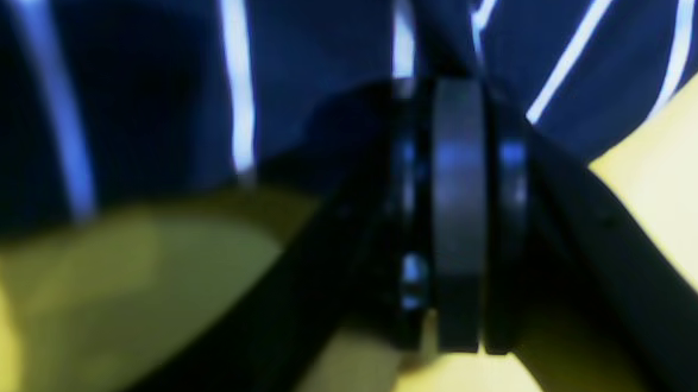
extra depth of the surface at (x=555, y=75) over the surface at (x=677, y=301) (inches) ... 3.2
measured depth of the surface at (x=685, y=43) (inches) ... 6.2
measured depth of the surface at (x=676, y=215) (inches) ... 8.1
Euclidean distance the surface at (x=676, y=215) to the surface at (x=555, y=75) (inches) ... 3.6
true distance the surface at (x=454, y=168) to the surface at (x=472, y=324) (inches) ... 1.0
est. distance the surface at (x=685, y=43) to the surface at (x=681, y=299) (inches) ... 4.7
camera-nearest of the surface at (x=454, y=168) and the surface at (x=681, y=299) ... surface at (x=681, y=299)
